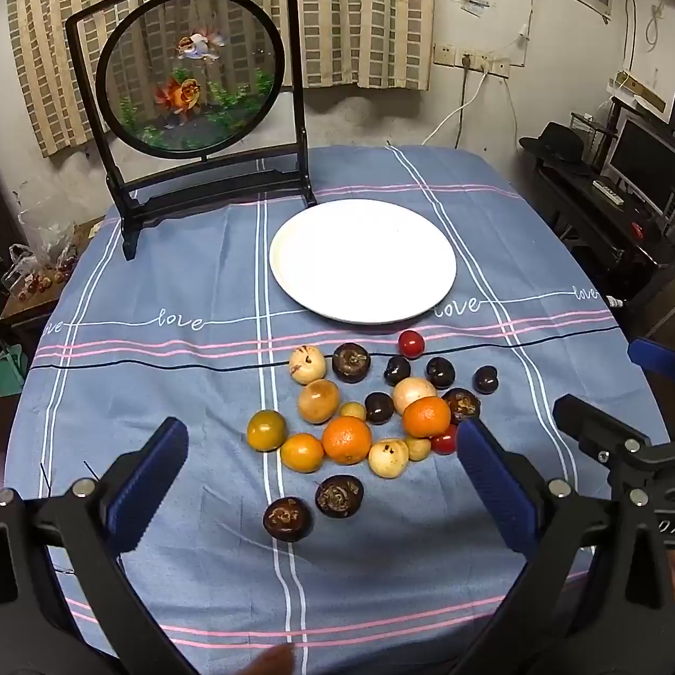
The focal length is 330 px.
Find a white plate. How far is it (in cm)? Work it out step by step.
Location: (363, 261)
Edges: (269, 261), (456, 261)
Size in the image = 456 - 269 = 187 px
True size ~ 25.8 cm
Distance from the camera = focal length * true size / size in the image = 330 * 25.8 / 187 = 45.5 cm
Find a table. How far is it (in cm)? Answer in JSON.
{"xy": [193, 583], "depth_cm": 21.7}
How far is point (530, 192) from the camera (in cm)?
130.6
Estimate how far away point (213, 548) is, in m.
0.242
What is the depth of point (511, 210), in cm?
52.9
